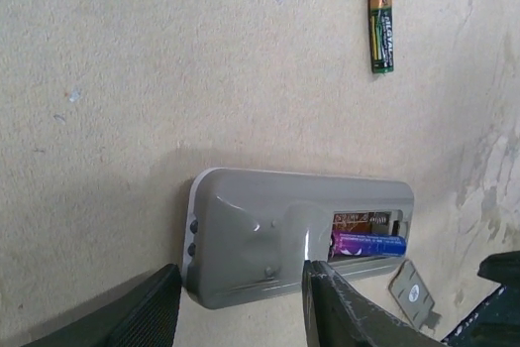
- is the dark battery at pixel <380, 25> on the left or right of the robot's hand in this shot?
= right
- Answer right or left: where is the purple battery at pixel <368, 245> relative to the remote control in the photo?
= right
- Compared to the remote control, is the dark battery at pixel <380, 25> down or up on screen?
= up
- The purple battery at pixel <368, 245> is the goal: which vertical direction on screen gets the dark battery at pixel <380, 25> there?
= down
